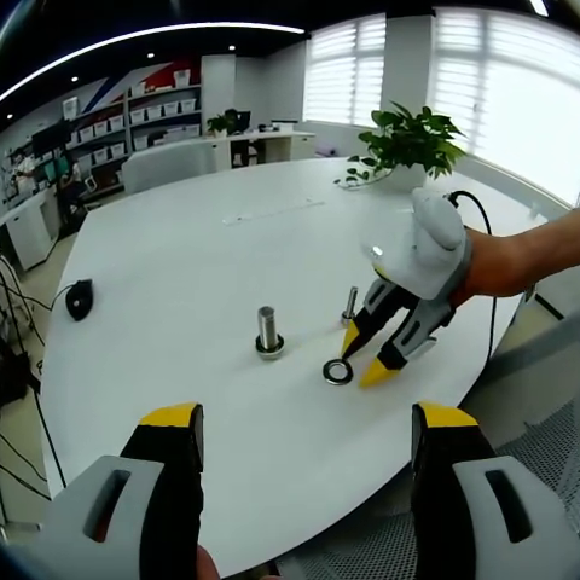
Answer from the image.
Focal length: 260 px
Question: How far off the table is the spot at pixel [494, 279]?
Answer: 16.1 centimeters

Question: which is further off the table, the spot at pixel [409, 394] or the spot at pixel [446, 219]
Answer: the spot at pixel [446, 219]

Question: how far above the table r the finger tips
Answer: 13.7 centimeters

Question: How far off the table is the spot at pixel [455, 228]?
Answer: 20.0 centimeters

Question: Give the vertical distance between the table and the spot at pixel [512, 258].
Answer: 18.2 centimeters

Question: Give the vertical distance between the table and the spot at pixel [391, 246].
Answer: 17.1 centimeters

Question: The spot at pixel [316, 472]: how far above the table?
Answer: 0.0 centimeters

